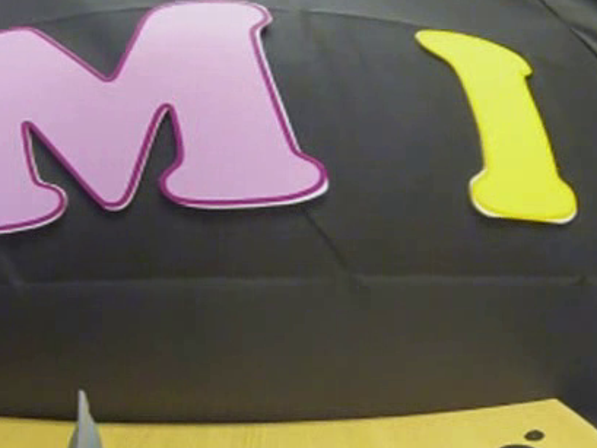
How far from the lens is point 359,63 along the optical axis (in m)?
0.516

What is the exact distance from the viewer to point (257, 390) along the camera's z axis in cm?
50.9

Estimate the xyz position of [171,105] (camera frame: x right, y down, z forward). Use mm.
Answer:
(-121, -144, 467)

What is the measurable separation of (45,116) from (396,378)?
0.530 m

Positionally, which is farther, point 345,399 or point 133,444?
point 345,399

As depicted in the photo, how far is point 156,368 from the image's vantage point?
0.482 m

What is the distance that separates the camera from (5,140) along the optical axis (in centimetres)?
43.2

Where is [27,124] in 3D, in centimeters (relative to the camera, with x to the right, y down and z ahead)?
(-27.8, -13.9, 43.7)

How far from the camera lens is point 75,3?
18.04 inches

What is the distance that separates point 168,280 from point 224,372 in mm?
138

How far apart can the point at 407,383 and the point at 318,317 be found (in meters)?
0.161

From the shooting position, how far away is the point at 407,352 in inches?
21.27

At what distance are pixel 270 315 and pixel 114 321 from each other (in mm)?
174

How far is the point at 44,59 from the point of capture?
444 mm

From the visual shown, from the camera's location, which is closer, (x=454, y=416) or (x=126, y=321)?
(x=126, y=321)

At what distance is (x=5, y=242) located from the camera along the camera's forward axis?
1.424 ft

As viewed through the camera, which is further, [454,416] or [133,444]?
[454,416]

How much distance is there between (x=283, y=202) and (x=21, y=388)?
1.333 ft

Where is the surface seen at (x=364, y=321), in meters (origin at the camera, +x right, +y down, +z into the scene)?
(0.079, 0.119, 0.522)

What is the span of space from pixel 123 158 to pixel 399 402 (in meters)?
0.460

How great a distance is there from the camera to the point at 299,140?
19.45 inches
